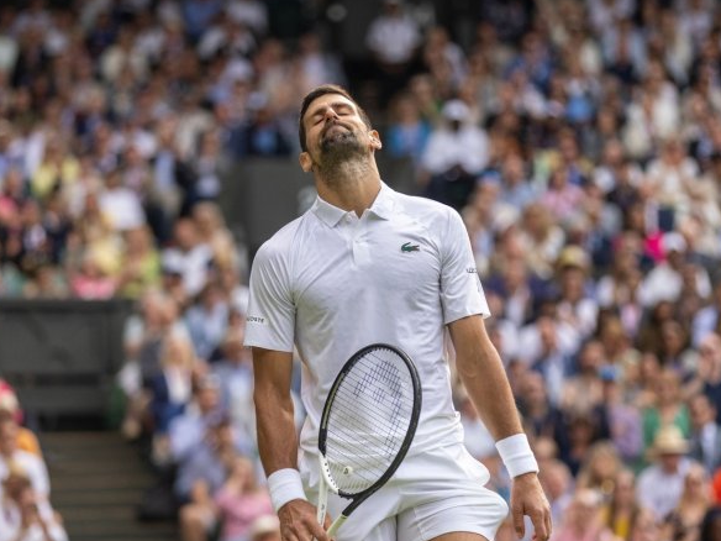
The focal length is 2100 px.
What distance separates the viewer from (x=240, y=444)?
14.2 metres

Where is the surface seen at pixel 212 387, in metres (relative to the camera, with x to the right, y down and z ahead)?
(-1.01, 0.80, 14.44)

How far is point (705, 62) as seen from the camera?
20172 millimetres

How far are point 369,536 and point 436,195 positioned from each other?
38.8 ft

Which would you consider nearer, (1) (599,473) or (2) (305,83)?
(1) (599,473)

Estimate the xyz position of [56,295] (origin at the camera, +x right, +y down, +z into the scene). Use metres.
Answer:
(-2.41, 0.20, 16.66)

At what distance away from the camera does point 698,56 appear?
2075 cm

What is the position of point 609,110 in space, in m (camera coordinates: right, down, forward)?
(2.26, -1.46, 19.06)

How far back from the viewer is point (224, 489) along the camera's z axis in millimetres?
13747

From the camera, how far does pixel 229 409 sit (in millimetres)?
14640

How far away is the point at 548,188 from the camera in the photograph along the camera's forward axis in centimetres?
1778

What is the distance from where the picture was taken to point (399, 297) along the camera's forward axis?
6426 mm

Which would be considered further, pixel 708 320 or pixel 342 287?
pixel 708 320

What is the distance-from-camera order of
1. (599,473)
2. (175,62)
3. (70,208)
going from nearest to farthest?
(599,473), (70,208), (175,62)

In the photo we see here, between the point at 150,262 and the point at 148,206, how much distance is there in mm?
1052

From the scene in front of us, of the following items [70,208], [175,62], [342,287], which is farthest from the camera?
[175,62]

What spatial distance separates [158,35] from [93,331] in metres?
5.11

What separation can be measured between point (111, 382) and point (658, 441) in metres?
5.05

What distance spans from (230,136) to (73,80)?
5.27ft

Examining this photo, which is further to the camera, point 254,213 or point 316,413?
point 254,213

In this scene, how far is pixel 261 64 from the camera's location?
2047cm

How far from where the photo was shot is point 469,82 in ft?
65.2

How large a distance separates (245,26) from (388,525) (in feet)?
50.8
